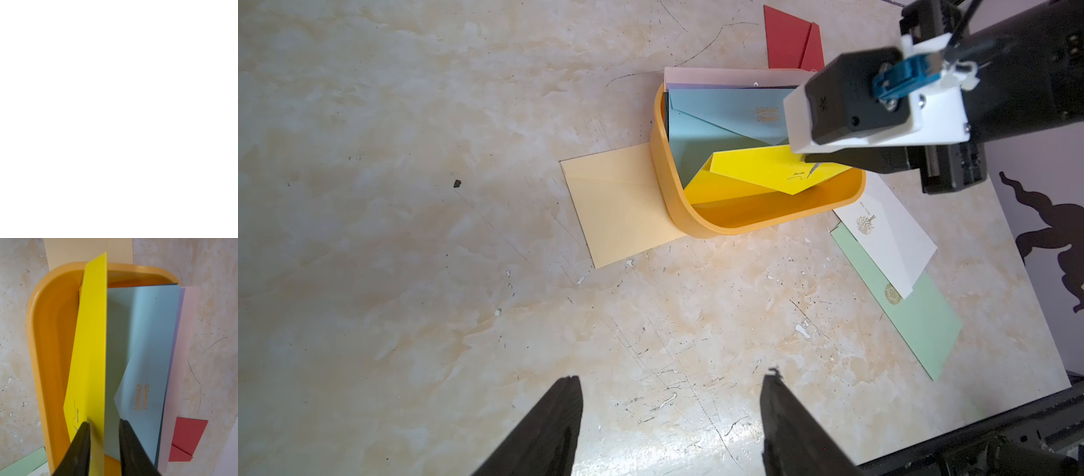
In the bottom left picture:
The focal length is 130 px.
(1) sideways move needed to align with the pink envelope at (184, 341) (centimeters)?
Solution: right: 8.5
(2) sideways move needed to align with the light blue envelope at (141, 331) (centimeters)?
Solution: right: 3.7
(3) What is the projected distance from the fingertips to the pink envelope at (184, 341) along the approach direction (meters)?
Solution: 0.071
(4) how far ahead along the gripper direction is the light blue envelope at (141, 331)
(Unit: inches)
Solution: 2.8
